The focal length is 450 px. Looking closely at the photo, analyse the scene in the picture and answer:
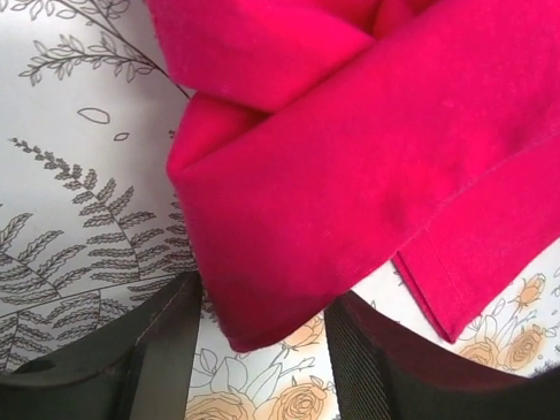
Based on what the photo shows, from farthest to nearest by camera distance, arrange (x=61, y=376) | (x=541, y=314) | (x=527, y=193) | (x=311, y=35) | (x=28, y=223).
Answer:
(x=541, y=314) → (x=527, y=193) → (x=28, y=223) → (x=311, y=35) → (x=61, y=376)

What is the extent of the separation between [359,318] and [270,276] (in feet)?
0.080

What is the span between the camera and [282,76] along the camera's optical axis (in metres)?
0.104

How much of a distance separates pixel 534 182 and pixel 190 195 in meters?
0.177

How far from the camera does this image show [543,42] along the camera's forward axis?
99 millimetres

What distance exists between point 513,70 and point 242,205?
0.219ft

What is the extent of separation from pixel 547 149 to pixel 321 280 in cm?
15.7

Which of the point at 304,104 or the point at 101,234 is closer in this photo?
the point at 304,104

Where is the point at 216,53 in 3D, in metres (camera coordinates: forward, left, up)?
(0.104, 0.015, 0.036)

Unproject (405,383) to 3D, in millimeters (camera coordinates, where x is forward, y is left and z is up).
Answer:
(66, -18, -26)

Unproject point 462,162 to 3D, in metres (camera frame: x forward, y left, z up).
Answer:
(0.106, -0.042, 0.011)

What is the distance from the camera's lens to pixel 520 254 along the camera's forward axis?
0.226m

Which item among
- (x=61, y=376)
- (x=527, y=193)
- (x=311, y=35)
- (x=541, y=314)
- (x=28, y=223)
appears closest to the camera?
(x=61, y=376)

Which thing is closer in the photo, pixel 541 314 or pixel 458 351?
pixel 458 351

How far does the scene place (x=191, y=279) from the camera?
13.9cm

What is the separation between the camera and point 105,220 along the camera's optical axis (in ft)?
0.447

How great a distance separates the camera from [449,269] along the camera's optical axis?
0.207 meters

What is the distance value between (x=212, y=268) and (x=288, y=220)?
0.083 ft

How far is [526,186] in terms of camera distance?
0.705 feet

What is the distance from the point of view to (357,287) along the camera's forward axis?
0.189 meters

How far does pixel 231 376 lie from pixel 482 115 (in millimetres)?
129

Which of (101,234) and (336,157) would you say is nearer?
(336,157)

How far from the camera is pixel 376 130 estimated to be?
10.2cm
